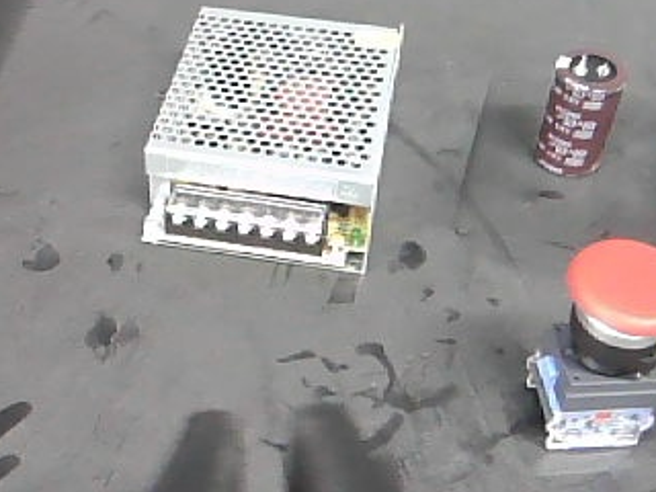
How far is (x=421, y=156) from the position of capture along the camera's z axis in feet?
1.557

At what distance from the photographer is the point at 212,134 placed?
0.420m

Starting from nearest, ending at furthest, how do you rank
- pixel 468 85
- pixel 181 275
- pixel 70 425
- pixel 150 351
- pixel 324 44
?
pixel 70 425 < pixel 150 351 < pixel 181 275 < pixel 324 44 < pixel 468 85

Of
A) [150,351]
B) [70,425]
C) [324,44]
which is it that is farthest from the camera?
[324,44]

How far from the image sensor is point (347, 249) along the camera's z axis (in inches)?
16.57

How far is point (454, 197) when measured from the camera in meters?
0.456

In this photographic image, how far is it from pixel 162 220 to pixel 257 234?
0.042 meters

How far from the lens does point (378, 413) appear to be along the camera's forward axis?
0.377m

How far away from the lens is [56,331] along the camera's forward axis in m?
0.394

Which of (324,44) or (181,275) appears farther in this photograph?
(324,44)

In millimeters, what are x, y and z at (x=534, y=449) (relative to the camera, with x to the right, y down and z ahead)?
(73, 73, 370)

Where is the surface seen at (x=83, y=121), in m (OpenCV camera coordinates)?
(-0.118, -0.060, 0.481)

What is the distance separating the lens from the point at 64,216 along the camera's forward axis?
0.438m

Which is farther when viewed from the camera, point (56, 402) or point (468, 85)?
point (468, 85)

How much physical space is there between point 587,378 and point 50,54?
32.2 centimetres

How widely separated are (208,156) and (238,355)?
82mm

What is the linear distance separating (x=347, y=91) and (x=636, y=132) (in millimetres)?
146

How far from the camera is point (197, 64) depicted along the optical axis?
1.486 ft

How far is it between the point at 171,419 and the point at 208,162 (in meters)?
0.105

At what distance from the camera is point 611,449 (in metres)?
0.371

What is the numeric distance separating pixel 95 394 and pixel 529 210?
0.674ft

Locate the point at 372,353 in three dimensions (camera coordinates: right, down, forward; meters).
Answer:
(0.017, 0.042, 0.394)

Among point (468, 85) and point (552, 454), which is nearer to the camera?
point (552, 454)
